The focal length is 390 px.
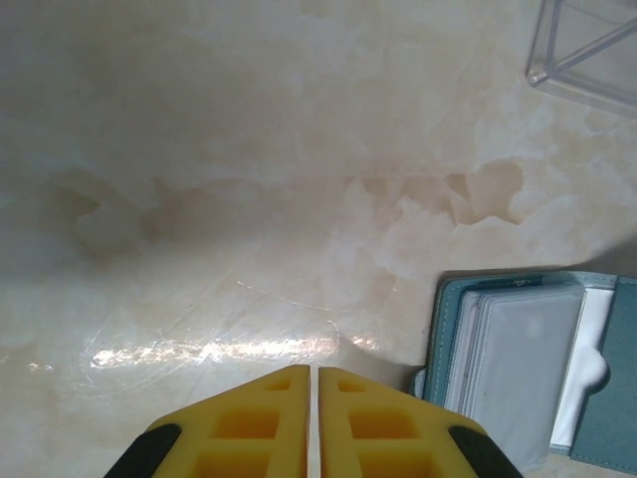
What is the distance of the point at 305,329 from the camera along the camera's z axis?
146 mm

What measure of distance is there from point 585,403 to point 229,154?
215mm

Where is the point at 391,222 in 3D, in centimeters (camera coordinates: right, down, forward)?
(3.0, -0.7, 14.8)

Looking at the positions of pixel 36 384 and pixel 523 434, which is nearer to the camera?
pixel 36 384

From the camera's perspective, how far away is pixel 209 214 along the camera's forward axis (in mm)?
124

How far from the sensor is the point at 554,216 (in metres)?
0.178

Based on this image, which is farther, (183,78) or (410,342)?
(410,342)

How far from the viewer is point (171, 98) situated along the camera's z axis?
11.2cm

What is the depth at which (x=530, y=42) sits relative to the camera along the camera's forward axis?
151 mm

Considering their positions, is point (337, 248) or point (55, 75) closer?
point (55, 75)

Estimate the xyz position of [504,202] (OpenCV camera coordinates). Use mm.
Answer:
(81, -17, 165)

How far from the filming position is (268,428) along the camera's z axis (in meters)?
0.073

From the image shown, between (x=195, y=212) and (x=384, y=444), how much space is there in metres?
0.088

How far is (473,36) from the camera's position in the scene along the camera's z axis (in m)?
0.141

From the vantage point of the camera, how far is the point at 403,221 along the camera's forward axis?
0.150 metres

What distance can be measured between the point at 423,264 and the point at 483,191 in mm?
39

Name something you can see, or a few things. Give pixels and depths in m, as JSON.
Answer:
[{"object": "card holder", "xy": [443, 329], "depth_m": 0.164}]

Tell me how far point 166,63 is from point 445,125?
9.8 cm
